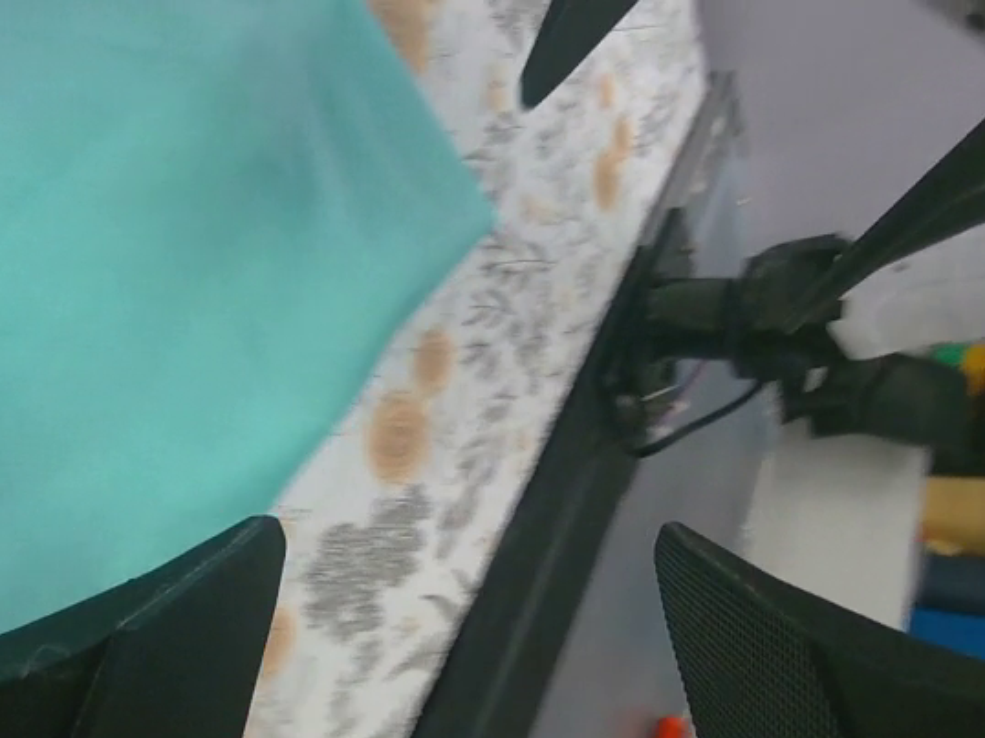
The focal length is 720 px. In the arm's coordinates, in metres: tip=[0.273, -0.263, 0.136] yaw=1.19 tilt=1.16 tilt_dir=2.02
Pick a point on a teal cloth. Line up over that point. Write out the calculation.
Teal cloth: pixel (180, 211)
Where the gripper would land: (127, 474)
Offset right in the picture ≈ 0.021 m
Offset up in the picture ≈ 0.079 m
Picture right, in the arm's axes = (cos(yaw), sin(yaw)) = (cos(1.19), sin(1.19)) = (0.372, 0.928)
Picture up, in the arm's axes = (-sin(yaw), cos(yaw)) = (-0.928, 0.372)
Move = offset right × picture right + offset up × picture up = 0.021 × (0.372, 0.928) + 0.079 × (-0.928, 0.372) = (-0.066, 0.049) m
Target = tip + move = (0.273, -0.263) + (-0.066, 0.049) = (0.207, -0.214) m
Length of the move = √((-0.066)² + 0.049²) = 0.082 m
Lined up already (within 0.02 m)? 0.082 ≥ 0.02, so no
